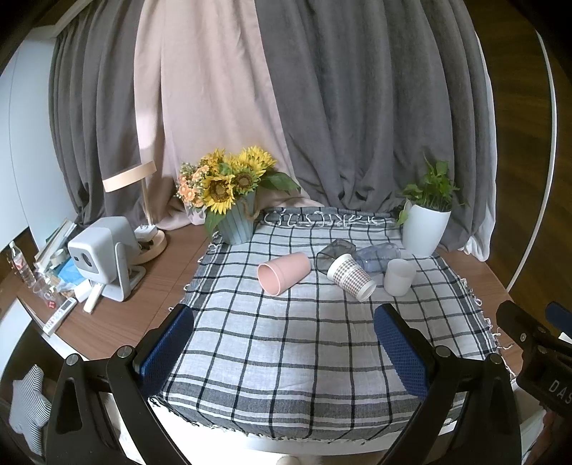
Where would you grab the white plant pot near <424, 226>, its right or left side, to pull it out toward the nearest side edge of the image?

right

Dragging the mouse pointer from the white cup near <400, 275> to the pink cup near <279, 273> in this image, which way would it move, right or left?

left

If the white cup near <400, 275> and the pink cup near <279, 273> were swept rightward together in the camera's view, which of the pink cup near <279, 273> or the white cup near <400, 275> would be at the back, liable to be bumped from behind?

the pink cup

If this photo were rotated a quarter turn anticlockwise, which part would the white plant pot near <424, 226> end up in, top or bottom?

top

